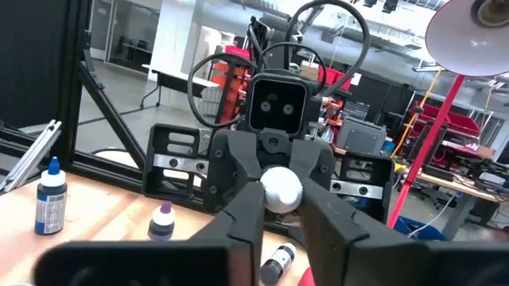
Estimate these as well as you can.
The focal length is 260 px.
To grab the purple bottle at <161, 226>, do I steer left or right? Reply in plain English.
Left, judging by the image.
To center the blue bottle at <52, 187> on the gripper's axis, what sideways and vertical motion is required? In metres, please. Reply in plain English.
Move the gripper 0.297 m left and 0.125 m down.
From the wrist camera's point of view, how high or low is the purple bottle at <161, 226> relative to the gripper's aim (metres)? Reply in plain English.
Go 0.168 m down.
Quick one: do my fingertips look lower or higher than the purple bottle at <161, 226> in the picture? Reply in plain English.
The fingertips are higher in the picture.
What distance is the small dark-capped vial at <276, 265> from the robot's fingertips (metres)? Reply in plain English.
Approximately 0.347 m.
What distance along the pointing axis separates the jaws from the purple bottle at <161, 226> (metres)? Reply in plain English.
0.189 m along the approach axis.
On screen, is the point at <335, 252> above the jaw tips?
No.
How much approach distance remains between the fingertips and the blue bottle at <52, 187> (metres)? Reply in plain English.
0.216 m or so.
